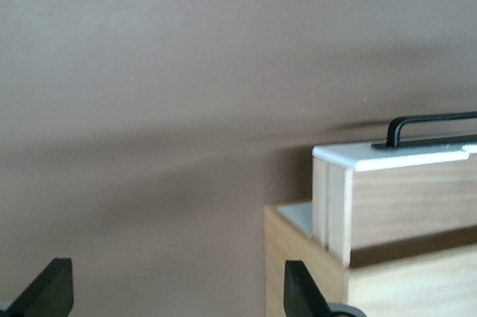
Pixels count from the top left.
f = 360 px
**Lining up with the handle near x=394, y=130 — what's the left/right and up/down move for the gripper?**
Right: 8.8 inches / up: 1.7 inches.

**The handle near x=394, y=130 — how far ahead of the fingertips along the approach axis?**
Around 9.3 inches.

